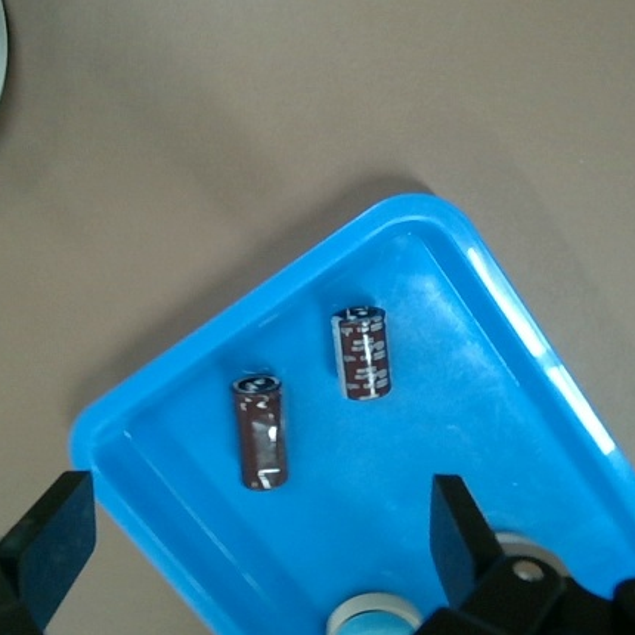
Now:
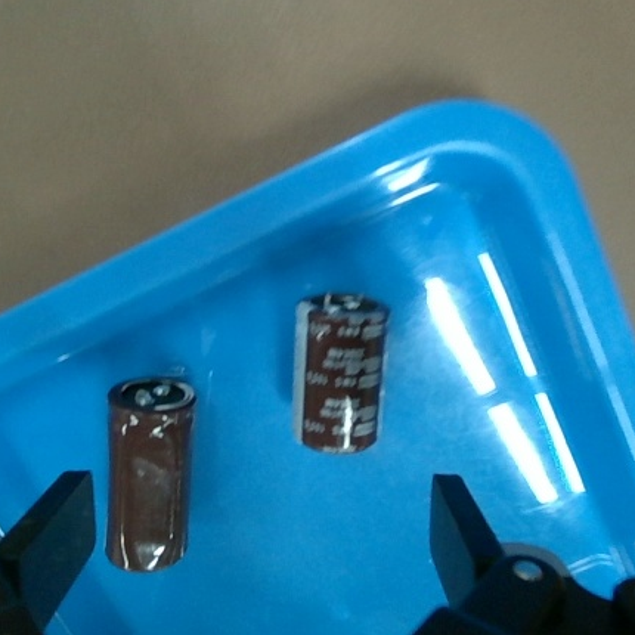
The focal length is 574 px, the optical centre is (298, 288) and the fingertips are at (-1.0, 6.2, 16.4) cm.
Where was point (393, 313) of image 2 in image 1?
[387, 313]
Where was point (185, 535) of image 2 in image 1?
[287, 464]
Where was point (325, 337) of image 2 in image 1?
[350, 334]
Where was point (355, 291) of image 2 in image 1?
[363, 304]
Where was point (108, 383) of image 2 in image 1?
[225, 383]
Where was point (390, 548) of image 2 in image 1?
[413, 459]
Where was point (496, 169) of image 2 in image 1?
[429, 226]
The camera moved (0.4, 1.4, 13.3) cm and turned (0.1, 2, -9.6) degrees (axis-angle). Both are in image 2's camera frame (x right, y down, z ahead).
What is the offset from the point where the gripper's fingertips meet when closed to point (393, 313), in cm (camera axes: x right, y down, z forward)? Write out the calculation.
In image 1: (387, 313)
Lens distortion: small
Without the rotation = (387, 313) rotated by (-0.1, -2, 9.6) degrees = (361, 327)
Shift in x = 361 - 393 = -32 px
Pixels from centre = 361 - 298 = 63 px
Depth = (focal length * move right - pixels from centre * move ahead) / shift = (574 * 0.4 - 63 * 13.3) / (-32) = (229.6 - 837.9) / (-32) = -608.3 / (-32) = 19.0 cm
Right of the camera = (x - centre x) * depth / focal length = (393 - 298) * 19.0 / 574 = 3.1 cm
Down from the camera = (y - centre y) * depth / focal length = (313 - 288) * 19.0 / 574 = 0.8 cm
Offset = (right, down, depth) - fingertips = (3.1, 0.8, 19.0) - (-1.0, 6.2, 16.4) = (4.1, -5.4, 2.6) cm
Would the fingertips close on that exact spot? no
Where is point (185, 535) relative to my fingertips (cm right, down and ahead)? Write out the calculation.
In image 1: (287, 464)
Lens distortion: small
Without the rotation = (287, 464) rotated by (-0.1, -2, 9.6) degrees = (238, 459)
Shift in y = 459 - 535 = -76 px
Pixels from centre = 459 - 288 = 171 px
Depth = (focal length * move down - pixels from centre * move ahead) / shift = (574 * 1.4 - 171 * 13.3) / (-76) = (803.6 - 2274.3) / (-76) = -1470.7 / (-76) = 19.4 cm
Right of the camera = (x - centre x) * depth / focal length = (185 - 298) * 19.4 / 574 = -3.8 cm
Down from the camera = (y - centre y) * depth / focal length = (535 - 288) * 19.4 / 574 = 8.3 cm
Offset = (right, down, depth) - fingertips = (-3.8, 8.3, 19.4) - (-1.0, 6.2, 16.4) = (-2.8, 2.1, 3.0) cm
Would the fingertips close on that exact spot? no
